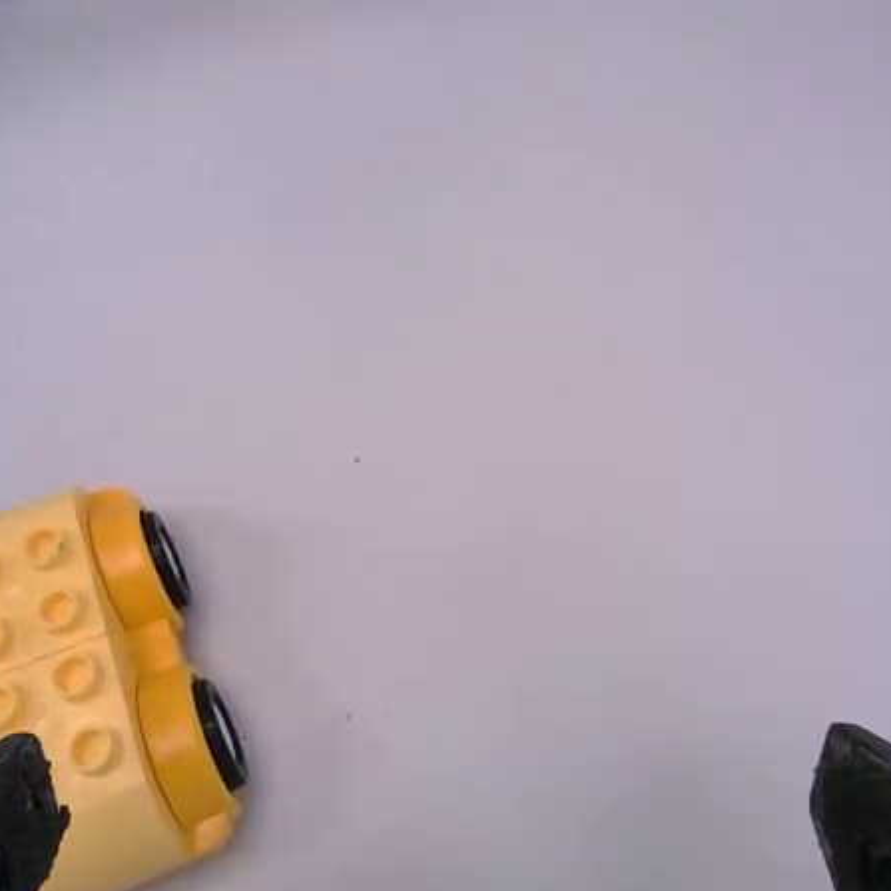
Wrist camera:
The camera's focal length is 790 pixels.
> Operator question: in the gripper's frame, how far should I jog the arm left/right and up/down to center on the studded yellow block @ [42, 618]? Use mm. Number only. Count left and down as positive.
83, 25
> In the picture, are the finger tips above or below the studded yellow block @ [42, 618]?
below
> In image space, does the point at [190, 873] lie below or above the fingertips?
below
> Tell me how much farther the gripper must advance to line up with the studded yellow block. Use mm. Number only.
67
